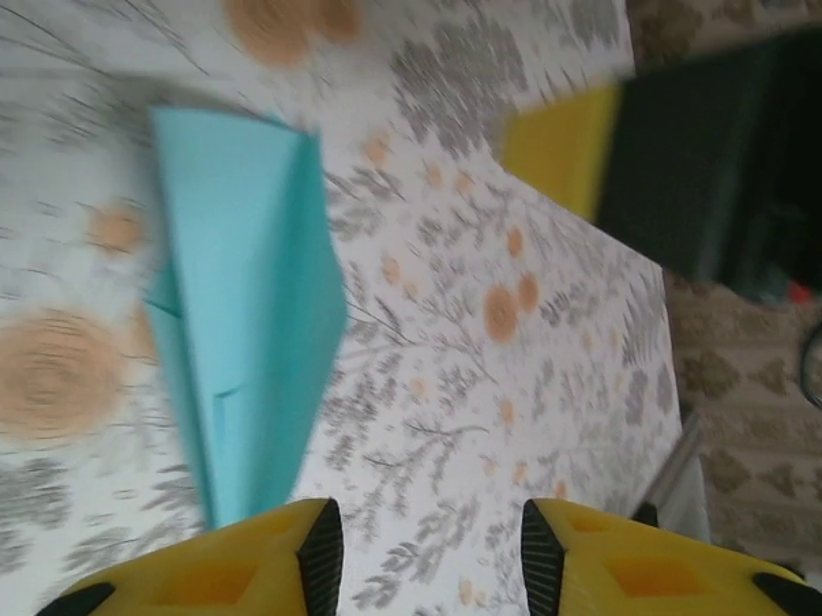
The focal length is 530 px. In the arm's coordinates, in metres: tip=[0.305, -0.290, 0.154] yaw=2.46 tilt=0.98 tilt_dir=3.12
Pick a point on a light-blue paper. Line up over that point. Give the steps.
Light-blue paper: pixel (246, 305)
Spot straight below the gripper: (130, 451)
Gap right in the picture ≈ 0.038 m
Gap up in the picture ≈ 0.054 m
Picture right, in the arm's axes = (cos(yaw), sin(yaw)) = (cos(2.46), sin(2.46)) = (-0.777, 0.630)
Picture up, in the arm's axes = (-sin(yaw), cos(yaw)) = (-0.630, -0.777)
Move = gap right × picture right + gap up × picture up = 0.038 × (-0.777, 0.630) + 0.054 × (-0.630, -0.777) = (-0.064, -0.018) m
New position = tip + move = (0.305, -0.290) + (-0.064, -0.018) = (0.241, -0.308) m
Length of the move = √((-0.064)² + (-0.018)²) = 0.066 m
Lined up already (within 0.02 m)? 0.066 ≥ 0.02, so no
